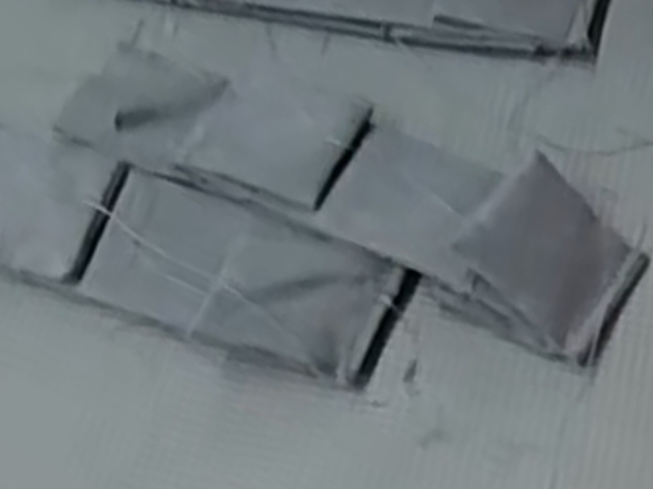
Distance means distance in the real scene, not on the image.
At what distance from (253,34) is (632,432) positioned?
20.0 cm

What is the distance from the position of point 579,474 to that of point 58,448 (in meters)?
0.156

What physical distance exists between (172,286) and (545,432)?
4.91 inches

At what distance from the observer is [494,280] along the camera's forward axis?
0.380 m

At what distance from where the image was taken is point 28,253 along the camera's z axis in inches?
16.61

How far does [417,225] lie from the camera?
39.9cm

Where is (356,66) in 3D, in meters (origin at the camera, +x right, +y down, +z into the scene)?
(0.010, -0.062, 0.456)

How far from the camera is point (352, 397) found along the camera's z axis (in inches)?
15.36

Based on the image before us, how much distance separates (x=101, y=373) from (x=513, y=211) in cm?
13.6

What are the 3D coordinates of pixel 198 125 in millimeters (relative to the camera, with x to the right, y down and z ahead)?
(-43, -40, 441)

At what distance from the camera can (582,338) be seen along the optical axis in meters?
0.382

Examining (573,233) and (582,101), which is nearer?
(573,233)

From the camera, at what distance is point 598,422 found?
0.374 meters

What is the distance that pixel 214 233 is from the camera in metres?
0.416

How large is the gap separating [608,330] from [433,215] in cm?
6.4

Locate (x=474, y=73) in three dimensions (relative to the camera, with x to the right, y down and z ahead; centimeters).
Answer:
(5.1, -5.8, 44.7)

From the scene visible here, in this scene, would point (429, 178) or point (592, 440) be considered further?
point (429, 178)

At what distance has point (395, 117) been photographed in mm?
436

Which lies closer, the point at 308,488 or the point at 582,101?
the point at 308,488

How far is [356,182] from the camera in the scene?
415mm
